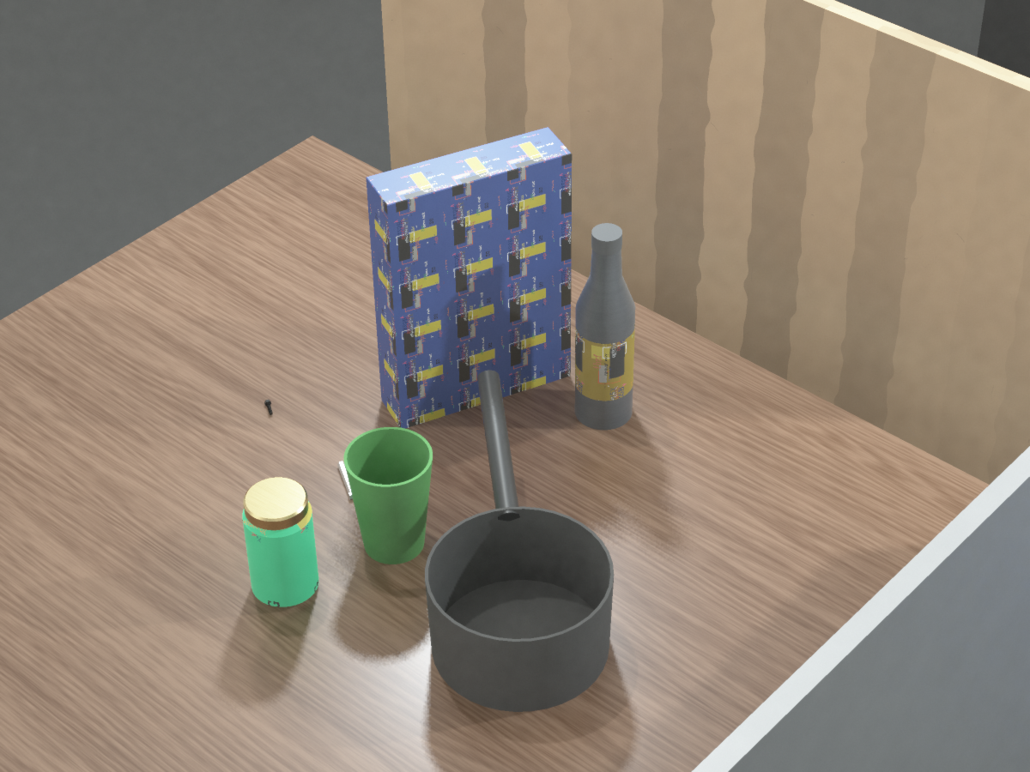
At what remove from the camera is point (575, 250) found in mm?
2622

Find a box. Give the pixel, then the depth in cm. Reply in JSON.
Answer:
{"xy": [472, 274], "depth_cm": 212.0}

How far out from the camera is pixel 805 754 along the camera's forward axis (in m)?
1.673

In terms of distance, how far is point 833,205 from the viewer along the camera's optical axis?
90.02 inches

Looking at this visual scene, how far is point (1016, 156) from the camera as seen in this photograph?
2085mm

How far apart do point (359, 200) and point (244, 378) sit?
13.48 inches

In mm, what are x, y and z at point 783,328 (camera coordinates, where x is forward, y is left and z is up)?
(2437, -307, 66)

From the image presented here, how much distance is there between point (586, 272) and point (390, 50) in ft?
1.231

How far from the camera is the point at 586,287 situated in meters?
2.114

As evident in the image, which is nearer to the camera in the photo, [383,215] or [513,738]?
[513,738]

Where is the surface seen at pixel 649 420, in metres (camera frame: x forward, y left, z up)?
(2.212, -0.139, -0.036)

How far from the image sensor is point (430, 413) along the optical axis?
2.210 m

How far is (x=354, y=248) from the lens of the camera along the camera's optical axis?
244.7 centimetres

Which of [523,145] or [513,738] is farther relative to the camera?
[523,145]

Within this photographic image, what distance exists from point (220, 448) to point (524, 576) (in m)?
0.369

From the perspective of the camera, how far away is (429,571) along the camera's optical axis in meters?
1.925

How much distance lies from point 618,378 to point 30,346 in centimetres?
65.2

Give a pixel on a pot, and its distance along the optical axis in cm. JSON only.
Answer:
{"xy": [518, 593], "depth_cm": 201.9}

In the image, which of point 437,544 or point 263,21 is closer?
point 437,544
